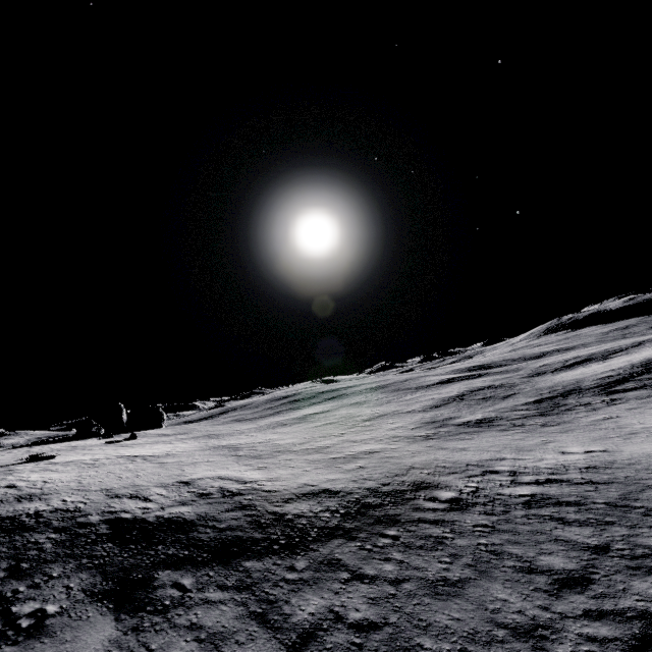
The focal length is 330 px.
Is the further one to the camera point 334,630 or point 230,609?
point 230,609

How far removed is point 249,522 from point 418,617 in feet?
33.3

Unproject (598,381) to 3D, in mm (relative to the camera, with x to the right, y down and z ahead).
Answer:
(29571, 6025, 35375)

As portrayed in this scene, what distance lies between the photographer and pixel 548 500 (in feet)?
47.2

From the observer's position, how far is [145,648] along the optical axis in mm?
9938

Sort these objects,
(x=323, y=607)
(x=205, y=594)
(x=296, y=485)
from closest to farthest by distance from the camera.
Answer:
(x=323, y=607)
(x=205, y=594)
(x=296, y=485)

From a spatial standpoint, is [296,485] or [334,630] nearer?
[334,630]

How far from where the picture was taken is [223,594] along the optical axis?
11938 millimetres

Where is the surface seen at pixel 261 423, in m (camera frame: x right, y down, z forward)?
(-13.25, 19.92, 66.75)

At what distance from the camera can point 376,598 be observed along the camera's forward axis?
1063cm

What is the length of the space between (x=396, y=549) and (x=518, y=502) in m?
6.15

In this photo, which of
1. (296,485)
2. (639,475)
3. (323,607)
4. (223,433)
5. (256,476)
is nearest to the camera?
(323,607)

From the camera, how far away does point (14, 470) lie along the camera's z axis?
29703mm

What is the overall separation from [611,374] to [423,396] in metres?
24.3

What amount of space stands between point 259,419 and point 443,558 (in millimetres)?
68036

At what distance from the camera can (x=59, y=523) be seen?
1777 centimetres

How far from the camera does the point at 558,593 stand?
9.53 metres

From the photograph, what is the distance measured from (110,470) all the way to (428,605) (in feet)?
91.1

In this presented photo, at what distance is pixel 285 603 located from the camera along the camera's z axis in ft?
36.4

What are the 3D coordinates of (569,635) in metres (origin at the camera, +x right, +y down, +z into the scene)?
(6.17, 7.82, 8.24)

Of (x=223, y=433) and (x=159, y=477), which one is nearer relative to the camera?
(x=159, y=477)

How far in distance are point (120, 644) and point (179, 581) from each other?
281 centimetres

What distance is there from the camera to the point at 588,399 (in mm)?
30453
